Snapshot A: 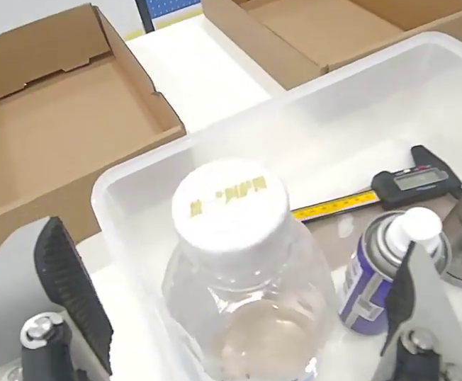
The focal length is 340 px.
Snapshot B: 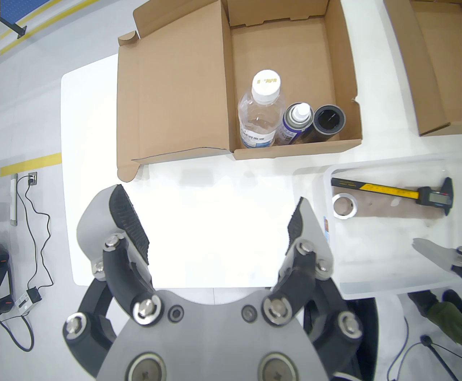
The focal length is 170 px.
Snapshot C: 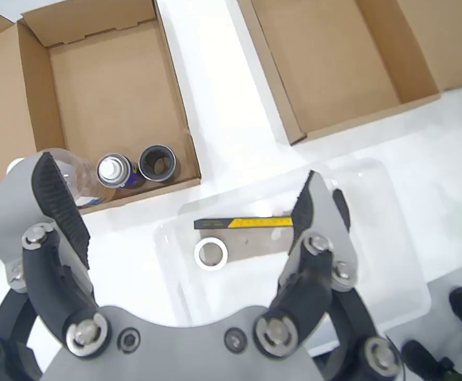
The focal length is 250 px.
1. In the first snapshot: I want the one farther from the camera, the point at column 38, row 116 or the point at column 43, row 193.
The point at column 38, row 116.
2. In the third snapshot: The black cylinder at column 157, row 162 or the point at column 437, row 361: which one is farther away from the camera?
The point at column 437, row 361.
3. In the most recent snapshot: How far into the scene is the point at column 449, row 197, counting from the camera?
446 mm.
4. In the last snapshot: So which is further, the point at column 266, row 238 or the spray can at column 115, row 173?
The point at column 266, row 238.
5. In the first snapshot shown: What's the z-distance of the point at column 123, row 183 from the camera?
223 mm.
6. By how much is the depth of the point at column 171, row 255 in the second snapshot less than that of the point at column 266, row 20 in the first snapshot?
136 mm.
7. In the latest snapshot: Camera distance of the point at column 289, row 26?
418 mm.
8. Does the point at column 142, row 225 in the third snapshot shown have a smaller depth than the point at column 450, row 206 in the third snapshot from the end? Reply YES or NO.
NO.
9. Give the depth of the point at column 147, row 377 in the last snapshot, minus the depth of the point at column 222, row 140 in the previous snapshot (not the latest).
-254 mm.
